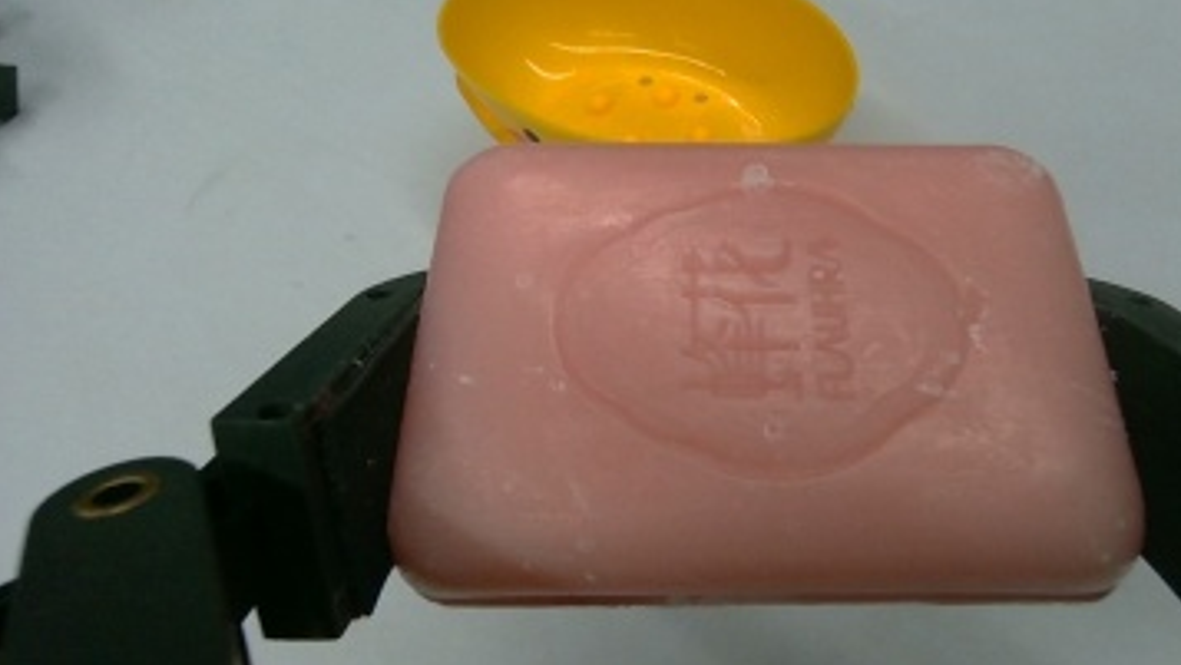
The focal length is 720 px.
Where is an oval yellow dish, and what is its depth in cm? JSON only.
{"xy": [616, 44], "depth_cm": 23.7}
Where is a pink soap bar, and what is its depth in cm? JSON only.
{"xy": [762, 401], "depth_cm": 7.3}
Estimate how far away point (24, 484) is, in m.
0.208
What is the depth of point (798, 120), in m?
0.203
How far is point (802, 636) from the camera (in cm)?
16.6
